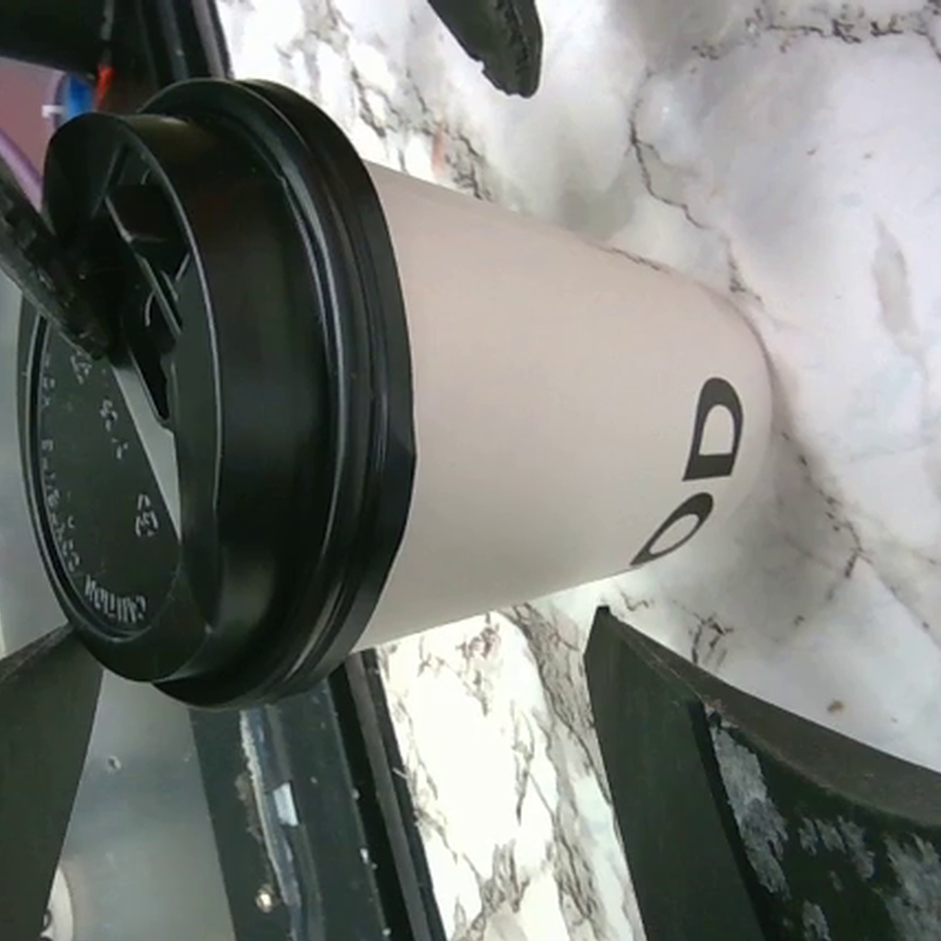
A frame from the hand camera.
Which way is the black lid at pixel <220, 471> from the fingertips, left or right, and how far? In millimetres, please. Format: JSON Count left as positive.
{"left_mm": 11}
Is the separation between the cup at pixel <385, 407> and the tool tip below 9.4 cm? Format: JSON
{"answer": true}
